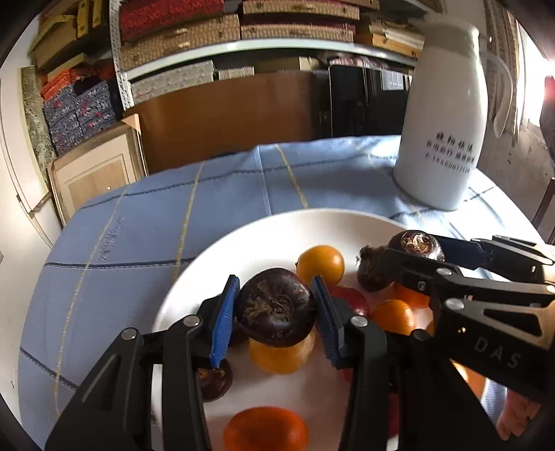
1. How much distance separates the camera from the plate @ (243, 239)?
190 millimeters
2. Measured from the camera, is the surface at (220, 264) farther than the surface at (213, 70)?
no
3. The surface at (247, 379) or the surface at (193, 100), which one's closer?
the surface at (247, 379)
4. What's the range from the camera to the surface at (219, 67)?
747 millimeters
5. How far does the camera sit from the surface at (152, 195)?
321 millimeters
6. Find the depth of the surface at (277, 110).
849 millimeters
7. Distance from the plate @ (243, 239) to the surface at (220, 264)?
31 millimeters
